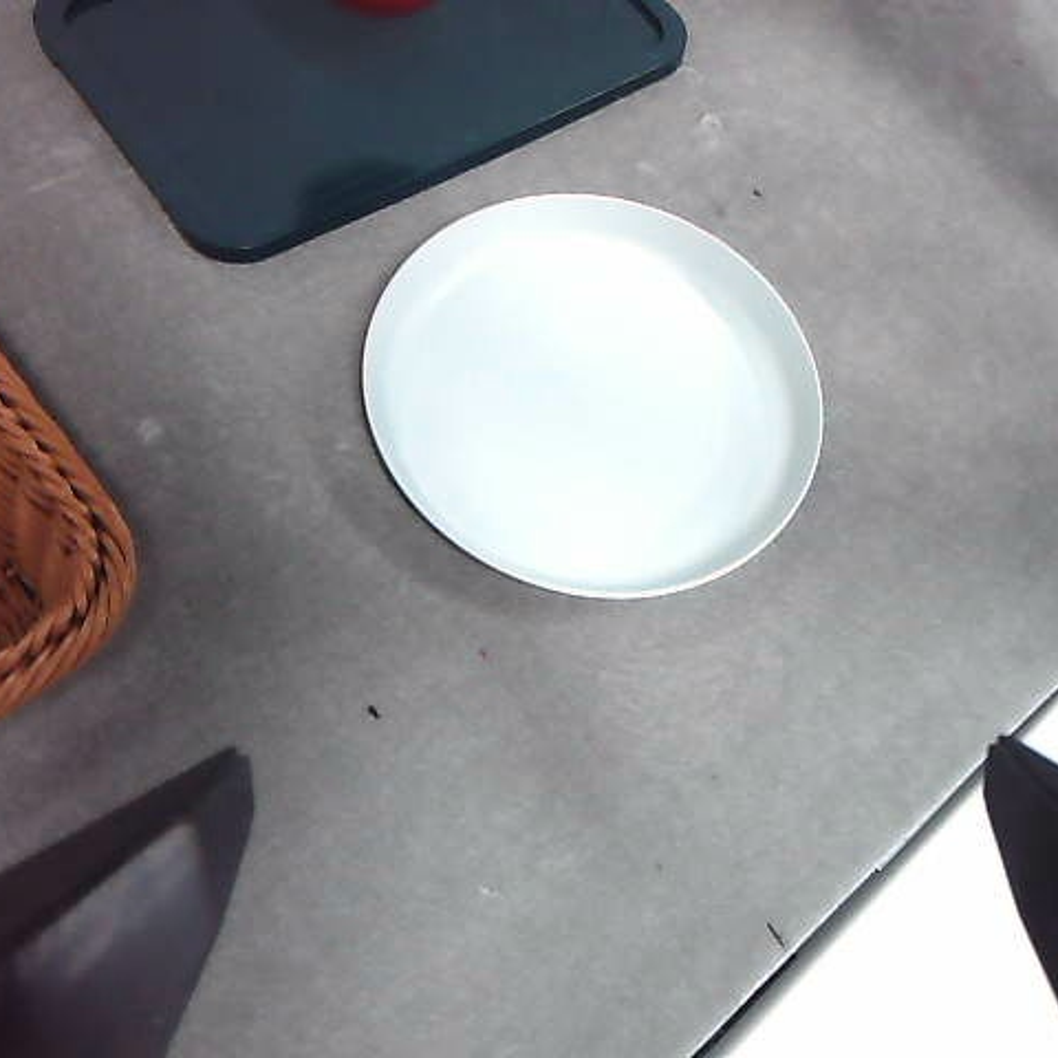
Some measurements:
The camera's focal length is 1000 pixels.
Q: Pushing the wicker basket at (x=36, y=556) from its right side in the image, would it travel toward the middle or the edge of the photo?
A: the edge
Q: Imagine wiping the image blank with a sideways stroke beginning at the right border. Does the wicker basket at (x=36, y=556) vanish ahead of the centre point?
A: no
